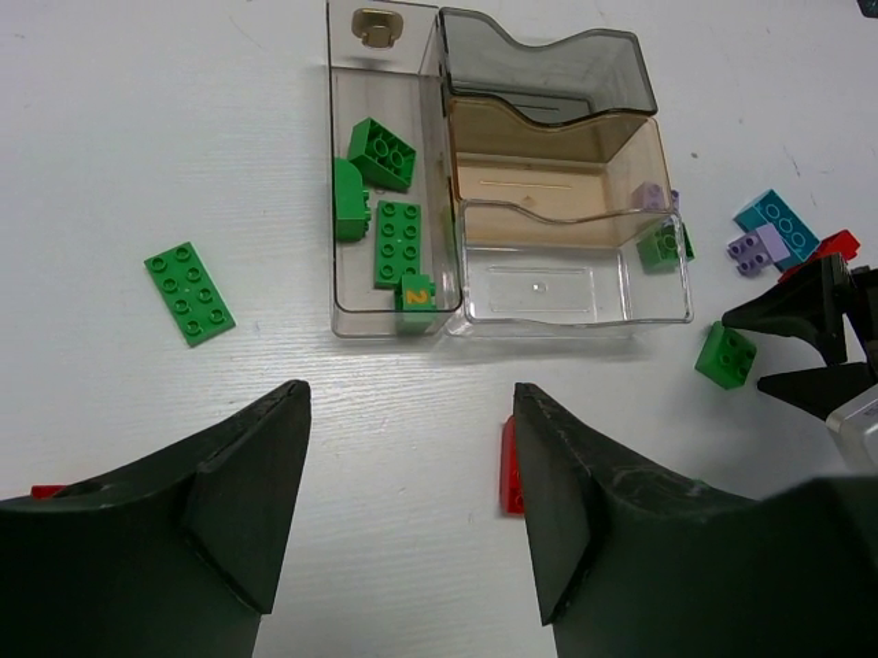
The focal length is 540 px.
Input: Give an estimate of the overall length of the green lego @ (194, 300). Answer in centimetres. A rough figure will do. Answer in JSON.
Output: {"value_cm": 7}
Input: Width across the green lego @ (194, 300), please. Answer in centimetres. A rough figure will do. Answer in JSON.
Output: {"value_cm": 3}
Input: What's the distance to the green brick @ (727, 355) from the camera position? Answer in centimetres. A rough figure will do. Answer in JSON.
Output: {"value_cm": 41}
